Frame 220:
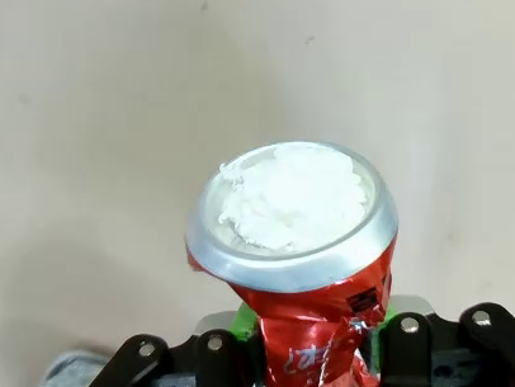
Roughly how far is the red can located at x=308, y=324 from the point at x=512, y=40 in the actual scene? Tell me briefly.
~9 inches
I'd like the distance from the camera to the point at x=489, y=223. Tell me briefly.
Looks like 11 inches.
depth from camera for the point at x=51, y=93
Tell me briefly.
Maybe 8 inches.
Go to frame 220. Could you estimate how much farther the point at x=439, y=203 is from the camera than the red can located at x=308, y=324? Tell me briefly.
The point at x=439, y=203 sits 6 inches further back.
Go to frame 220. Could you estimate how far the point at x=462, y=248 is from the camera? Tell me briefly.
It's about 11 inches away.
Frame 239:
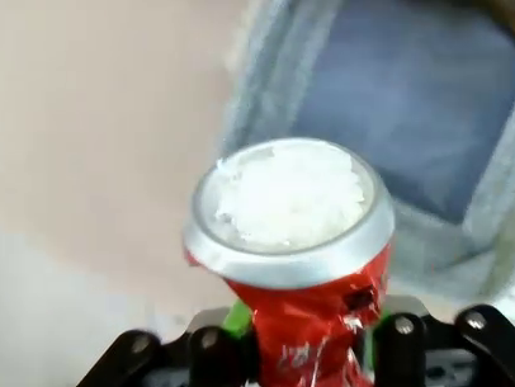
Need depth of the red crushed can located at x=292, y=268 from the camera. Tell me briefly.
Looks like 4 inches.
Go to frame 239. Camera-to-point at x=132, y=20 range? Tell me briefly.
The point at x=132, y=20 sits about 14 inches away.
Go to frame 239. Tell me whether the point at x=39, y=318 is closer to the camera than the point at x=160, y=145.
no
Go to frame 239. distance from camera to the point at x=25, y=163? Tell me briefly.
Maybe 16 inches.
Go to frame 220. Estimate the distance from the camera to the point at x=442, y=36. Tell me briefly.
It's about 9 inches away.
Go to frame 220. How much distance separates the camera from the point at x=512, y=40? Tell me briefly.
The depth is 9 inches.
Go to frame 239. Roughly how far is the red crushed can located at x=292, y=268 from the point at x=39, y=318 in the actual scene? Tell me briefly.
My estimate is 18 inches.
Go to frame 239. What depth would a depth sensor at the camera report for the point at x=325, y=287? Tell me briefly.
Its depth is about 4 inches.
